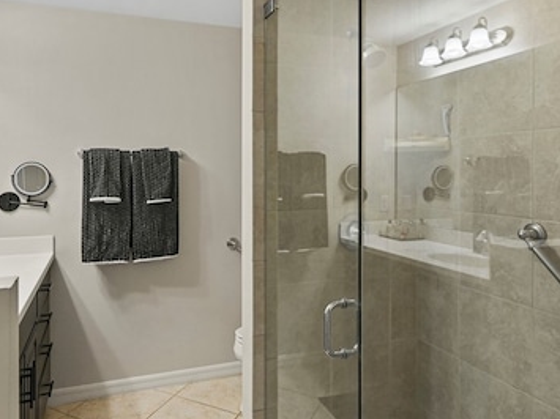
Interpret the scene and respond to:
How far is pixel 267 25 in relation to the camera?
5.70ft

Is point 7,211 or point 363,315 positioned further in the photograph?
point 7,211

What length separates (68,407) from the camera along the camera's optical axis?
239 centimetres

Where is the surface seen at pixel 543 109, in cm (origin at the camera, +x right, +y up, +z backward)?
(60, 24, -100)

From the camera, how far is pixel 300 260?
1.66 metres

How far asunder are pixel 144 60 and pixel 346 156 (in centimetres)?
175

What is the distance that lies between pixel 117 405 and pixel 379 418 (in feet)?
5.88

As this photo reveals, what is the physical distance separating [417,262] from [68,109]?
7.07 ft

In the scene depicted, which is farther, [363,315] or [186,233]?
[186,233]

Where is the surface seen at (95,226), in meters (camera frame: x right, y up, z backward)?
(-1.13, -0.09, -2.35)

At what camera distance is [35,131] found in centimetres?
226

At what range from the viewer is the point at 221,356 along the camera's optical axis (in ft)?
9.34

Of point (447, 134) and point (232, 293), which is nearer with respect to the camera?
point (447, 134)

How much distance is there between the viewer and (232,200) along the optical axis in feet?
9.16

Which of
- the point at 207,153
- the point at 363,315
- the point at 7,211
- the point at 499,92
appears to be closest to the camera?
the point at 499,92

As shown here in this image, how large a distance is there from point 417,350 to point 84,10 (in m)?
2.55

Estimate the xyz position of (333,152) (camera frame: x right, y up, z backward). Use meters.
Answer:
(0.18, 0.21, -1.44)

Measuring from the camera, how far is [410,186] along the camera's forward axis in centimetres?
123

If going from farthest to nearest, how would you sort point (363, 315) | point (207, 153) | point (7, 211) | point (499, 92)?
point (207, 153) > point (7, 211) > point (363, 315) > point (499, 92)

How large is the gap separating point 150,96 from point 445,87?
193 cm

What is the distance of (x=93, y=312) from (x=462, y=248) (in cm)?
218

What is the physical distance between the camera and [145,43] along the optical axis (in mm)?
2476

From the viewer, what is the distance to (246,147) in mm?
1821
